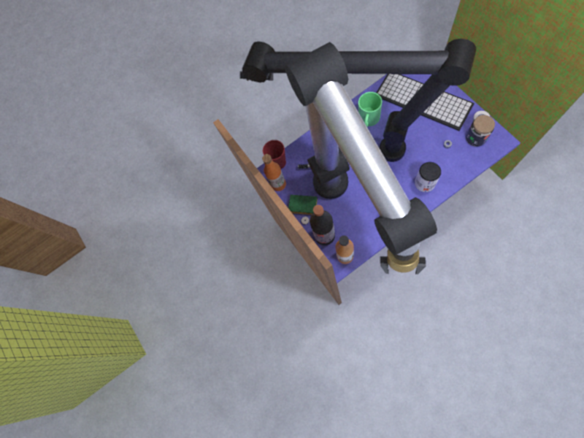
Estimate the distance between the camera and the keyboard located at <439, 112>. [feet] Round it.
5 ft

Depth to the cup located at <275, 152>, please. [feet] Round it.
5 ft

Distance of the spot at <352, 398> from the lens (feet)? Round it.
6 ft

Depth comparison between the bottle located at <344, 250> and the sponge located at <302, 204>: which is farther?
the sponge

